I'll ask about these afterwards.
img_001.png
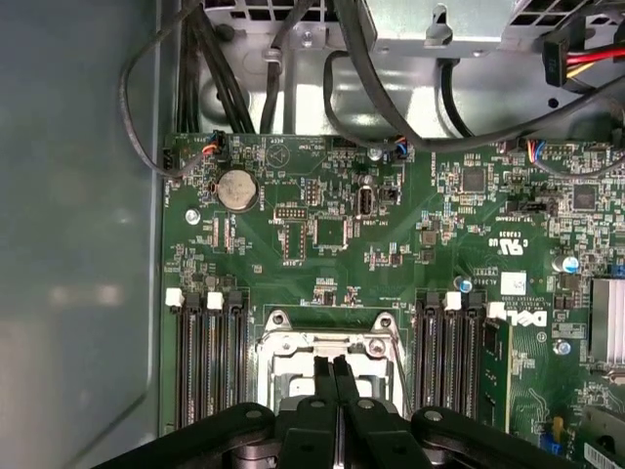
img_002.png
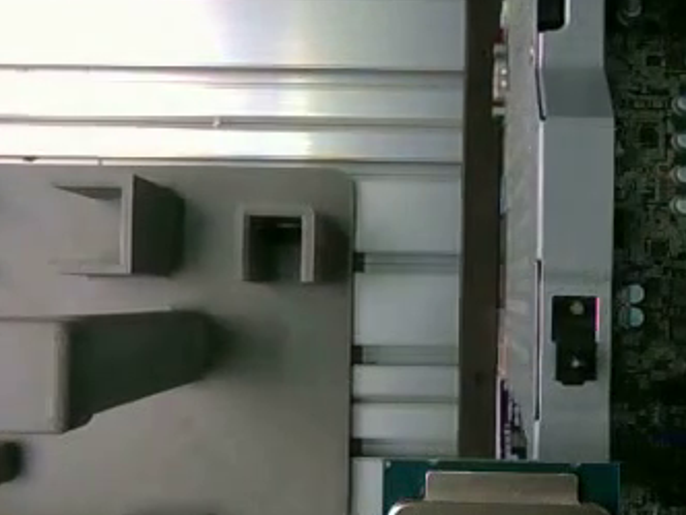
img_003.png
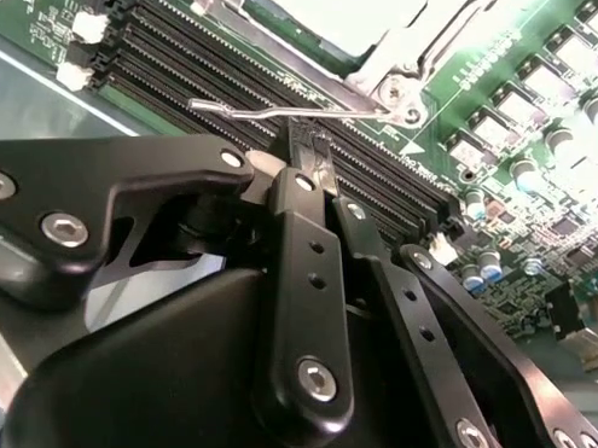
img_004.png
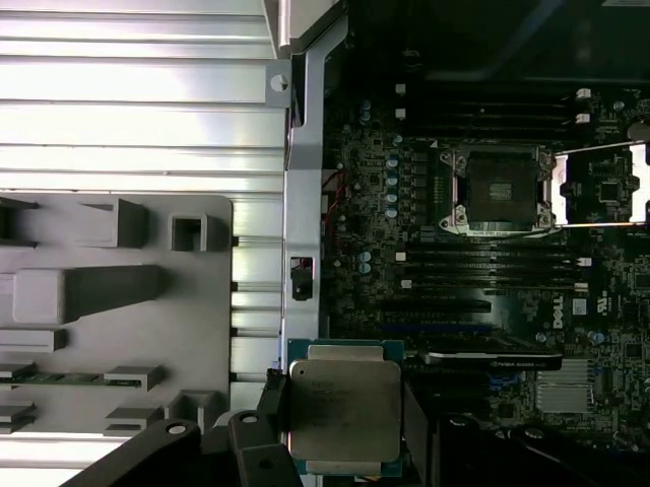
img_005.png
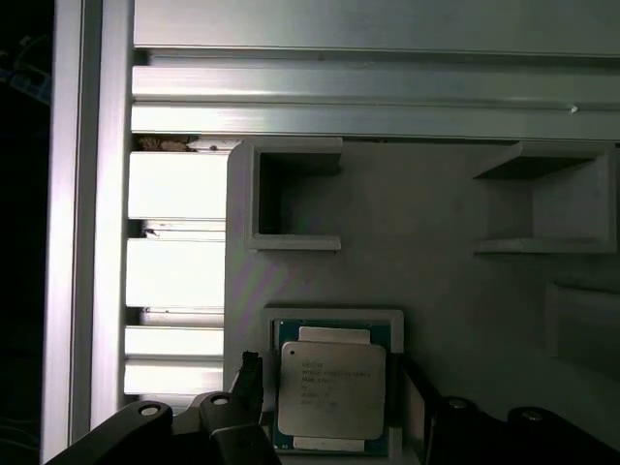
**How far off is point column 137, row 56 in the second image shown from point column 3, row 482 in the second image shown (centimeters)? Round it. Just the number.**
19

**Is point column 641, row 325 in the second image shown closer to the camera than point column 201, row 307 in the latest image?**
No.

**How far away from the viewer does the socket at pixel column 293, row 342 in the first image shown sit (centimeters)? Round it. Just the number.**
20

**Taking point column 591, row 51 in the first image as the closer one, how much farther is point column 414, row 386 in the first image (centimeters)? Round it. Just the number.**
4

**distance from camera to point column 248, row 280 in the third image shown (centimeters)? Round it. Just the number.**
9

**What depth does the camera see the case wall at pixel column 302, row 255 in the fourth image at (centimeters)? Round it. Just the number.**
18

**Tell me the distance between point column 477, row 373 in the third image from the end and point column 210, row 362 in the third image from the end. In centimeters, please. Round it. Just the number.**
7

